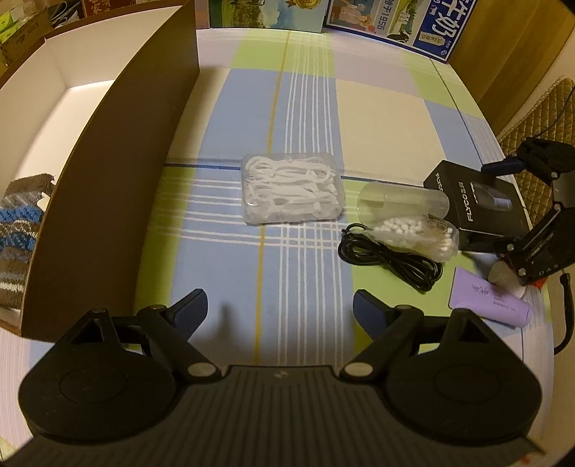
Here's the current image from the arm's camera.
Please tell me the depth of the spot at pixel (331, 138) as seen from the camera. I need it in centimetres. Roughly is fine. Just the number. 27
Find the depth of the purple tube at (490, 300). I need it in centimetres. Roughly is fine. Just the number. 19
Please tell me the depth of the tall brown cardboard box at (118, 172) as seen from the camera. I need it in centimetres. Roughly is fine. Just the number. 15
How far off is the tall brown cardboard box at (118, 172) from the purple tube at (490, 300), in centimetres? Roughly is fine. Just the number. 33
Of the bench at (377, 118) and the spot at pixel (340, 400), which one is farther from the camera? bench at (377, 118)
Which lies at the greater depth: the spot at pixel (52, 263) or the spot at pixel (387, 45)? spot at pixel (387, 45)
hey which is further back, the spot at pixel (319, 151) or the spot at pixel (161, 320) spot at pixel (319, 151)
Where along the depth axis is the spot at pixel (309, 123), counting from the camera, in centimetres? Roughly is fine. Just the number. 28
